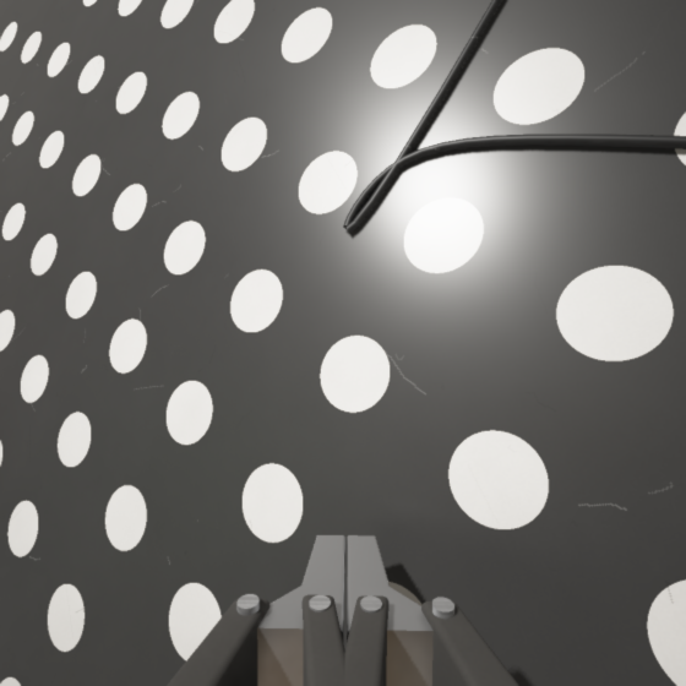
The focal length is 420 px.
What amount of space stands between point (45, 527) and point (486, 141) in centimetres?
26.4

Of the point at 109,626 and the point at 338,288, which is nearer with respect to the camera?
the point at 338,288

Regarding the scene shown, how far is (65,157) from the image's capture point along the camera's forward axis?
0.276 metres

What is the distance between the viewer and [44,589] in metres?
0.203

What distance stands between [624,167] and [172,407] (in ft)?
0.618

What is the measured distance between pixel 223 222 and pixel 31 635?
217 mm

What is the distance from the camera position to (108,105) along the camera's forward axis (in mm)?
263

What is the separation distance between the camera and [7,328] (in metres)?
0.267

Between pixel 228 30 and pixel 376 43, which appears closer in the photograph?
pixel 376 43

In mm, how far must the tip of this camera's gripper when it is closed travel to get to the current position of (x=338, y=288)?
92

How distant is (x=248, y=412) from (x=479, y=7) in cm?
17.5

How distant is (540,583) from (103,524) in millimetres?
183

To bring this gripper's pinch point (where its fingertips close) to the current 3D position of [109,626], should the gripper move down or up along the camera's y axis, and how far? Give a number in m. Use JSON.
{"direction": "down", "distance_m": 0.058}

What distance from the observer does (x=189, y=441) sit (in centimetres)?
17.9

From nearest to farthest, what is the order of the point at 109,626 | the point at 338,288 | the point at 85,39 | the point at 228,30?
1. the point at 338,288
2. the point at 109,626
3. the point at 228,30
4. the point at 85,39

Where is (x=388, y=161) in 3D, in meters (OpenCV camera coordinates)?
(0.017, -0.069, 0.160)

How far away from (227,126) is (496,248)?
0.490 feet

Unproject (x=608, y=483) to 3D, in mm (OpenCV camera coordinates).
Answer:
(69, 37, 109)

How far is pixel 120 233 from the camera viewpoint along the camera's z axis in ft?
0.758

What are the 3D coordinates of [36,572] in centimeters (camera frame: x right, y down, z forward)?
(-15.2, 11.4, 20.8)

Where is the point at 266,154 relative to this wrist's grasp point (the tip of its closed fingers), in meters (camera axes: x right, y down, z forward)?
(-0.036, -0.148, 0.069)

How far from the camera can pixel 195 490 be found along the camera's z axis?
0.172m

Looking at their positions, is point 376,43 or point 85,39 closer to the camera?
point 376,43

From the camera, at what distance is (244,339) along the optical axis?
176 millimetres

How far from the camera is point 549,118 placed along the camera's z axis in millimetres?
135

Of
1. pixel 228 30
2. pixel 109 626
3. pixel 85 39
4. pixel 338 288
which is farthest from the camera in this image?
pixel 85 39
